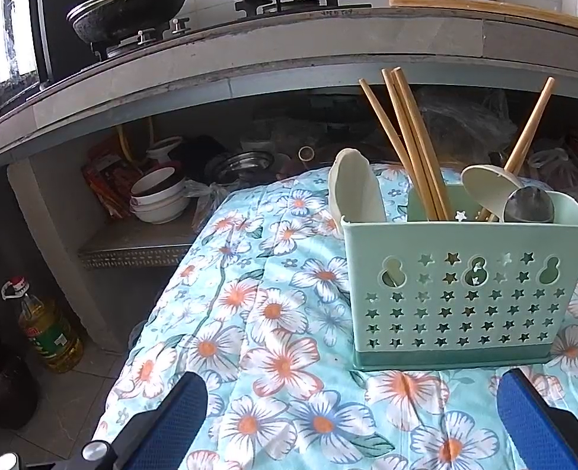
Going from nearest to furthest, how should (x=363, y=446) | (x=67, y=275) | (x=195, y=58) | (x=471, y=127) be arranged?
(x=363, y=446) → (x=195, y=58) → (x=471, y=127) → (x=67, y=275)

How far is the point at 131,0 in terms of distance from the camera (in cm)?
61.9

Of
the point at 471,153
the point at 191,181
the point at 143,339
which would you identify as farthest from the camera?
the point at 191,181

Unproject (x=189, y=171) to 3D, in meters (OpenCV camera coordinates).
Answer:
(-0.290, -0.185, 1.022)

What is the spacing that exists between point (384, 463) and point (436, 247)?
0.517 ft

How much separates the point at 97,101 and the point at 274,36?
13.12 inches

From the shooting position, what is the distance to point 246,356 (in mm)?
318

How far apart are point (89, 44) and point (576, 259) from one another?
1030mm

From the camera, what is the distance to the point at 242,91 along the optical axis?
0.557 metres

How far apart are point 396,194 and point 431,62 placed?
19.6cm

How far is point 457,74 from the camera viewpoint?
45.9cm

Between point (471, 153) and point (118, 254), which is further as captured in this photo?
point (118, 254)

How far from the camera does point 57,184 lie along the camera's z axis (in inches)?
32.07

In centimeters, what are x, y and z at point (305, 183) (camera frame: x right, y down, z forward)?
(2.5, -8.0, 56.5)

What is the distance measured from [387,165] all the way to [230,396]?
1.357 ft

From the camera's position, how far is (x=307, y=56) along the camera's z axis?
0.463 metres

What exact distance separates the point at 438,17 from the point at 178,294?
48.9cm

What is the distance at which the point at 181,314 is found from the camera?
39.2 cm

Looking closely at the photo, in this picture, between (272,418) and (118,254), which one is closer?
(272,418)

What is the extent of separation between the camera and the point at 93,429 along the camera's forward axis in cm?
80.8

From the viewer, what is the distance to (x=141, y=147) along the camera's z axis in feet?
3.731

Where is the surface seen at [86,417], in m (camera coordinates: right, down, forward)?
(-0.619, 0.495, 0.846)

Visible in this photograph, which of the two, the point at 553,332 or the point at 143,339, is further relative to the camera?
the point at 143,339
